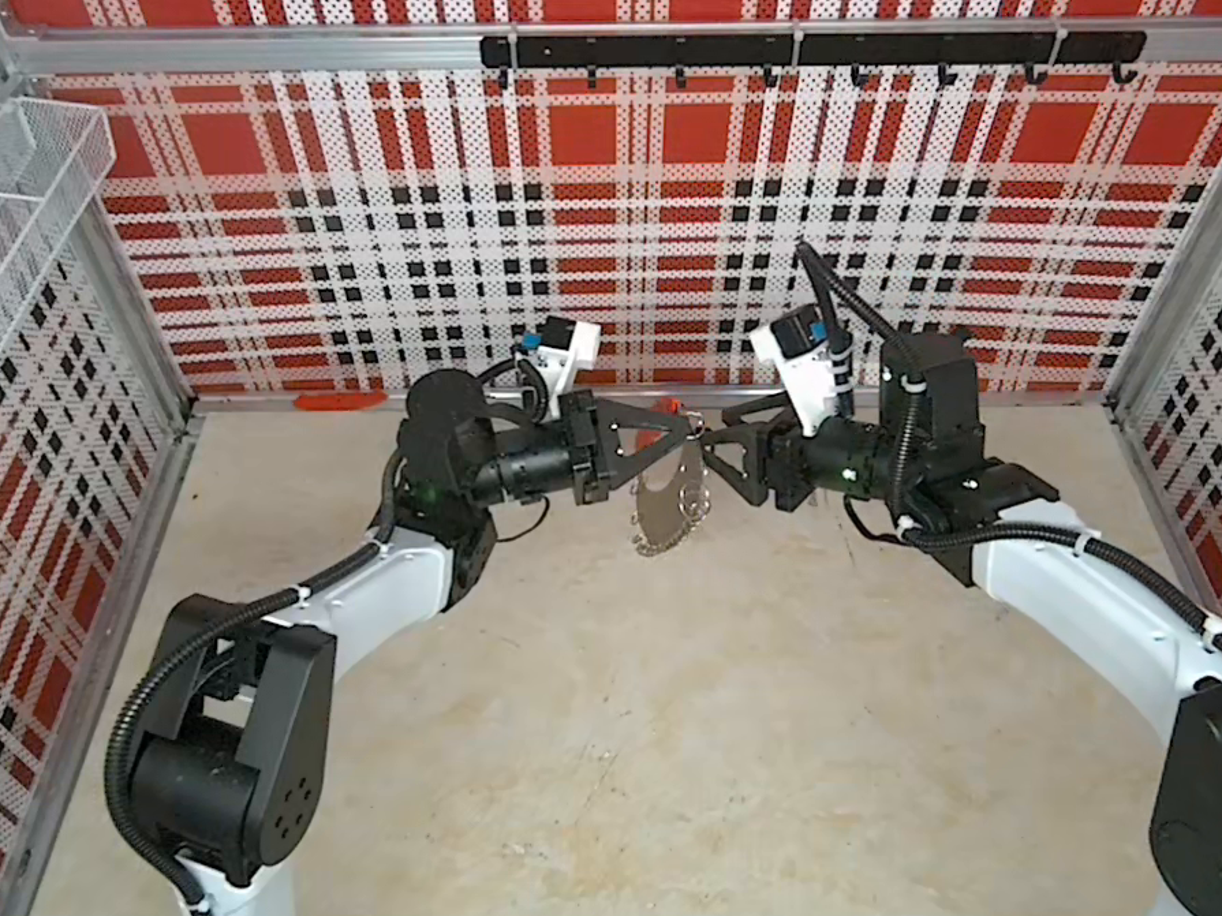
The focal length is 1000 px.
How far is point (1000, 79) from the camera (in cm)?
97.3
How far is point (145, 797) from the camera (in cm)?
52.3
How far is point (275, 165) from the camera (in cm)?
104.1
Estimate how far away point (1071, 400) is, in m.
1.268
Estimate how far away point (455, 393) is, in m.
0.719
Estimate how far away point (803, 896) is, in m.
0.863
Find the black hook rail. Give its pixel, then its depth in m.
(1038, 51), 0.905 m
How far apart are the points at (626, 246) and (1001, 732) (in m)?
0.649
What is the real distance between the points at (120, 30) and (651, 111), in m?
0.504
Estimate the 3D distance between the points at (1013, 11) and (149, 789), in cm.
94.7
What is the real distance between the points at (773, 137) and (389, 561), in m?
0.640
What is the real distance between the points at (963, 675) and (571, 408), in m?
0.512
